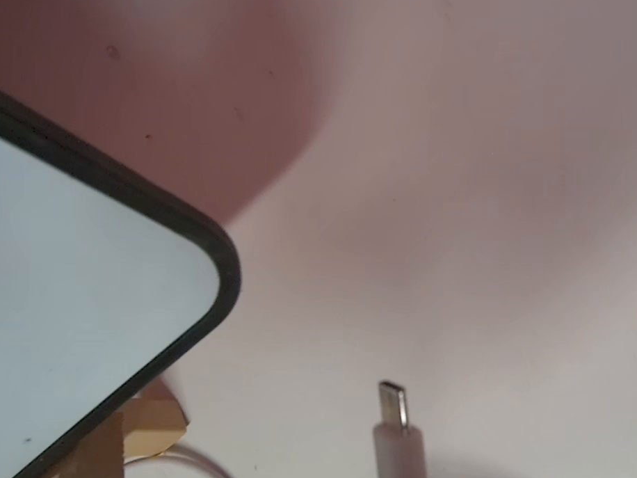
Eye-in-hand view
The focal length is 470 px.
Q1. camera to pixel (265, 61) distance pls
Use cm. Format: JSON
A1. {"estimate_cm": 19.7}

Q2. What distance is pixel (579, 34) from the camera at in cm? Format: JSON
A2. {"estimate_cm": 14.3}

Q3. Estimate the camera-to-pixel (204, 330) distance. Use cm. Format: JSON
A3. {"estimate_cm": 13.9}

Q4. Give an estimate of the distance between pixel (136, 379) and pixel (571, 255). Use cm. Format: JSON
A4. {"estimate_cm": 13.9}

